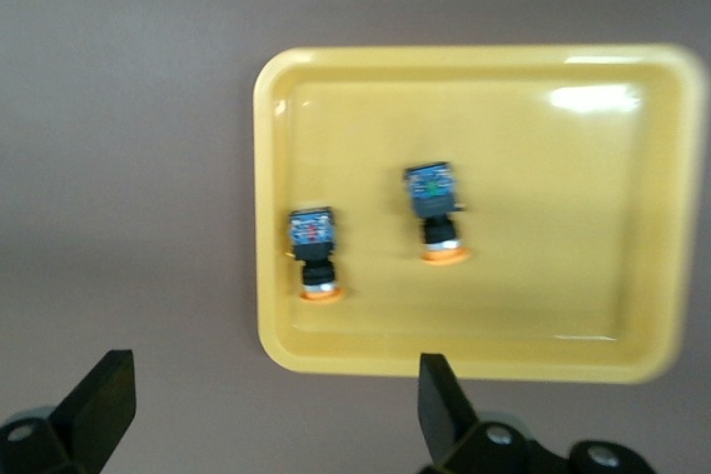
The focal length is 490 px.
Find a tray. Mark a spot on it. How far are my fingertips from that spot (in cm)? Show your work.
Where the fingertips would meet: pixel (281, 364), depth ≈ 16.4 cm
Tray: pixel (562, 199), depth ≈ 39.6 cm
Ahead = object depth - fingertip depth = 39.6 - 16.4 = 23.2 cm
Right of the fingertips ≈ 21.6 cm
Down from the fingertips ≈ -5.1 cm
Straight-line distance = sqrt(ahead^2 + right^2 + down^2) = sqrt(23.2^2 + 21.6^2 + (-5.1)^2) = 32.1 cm
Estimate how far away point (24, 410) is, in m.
0.461
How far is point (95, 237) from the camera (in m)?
0.432
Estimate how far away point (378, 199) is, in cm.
40.9
